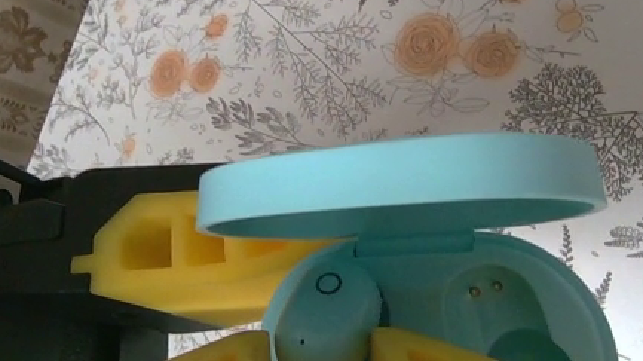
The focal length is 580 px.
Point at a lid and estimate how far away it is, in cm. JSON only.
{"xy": [478, 180], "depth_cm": 6.5}
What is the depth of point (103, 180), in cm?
11.7
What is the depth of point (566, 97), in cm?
29.5
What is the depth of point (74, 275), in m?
0.110
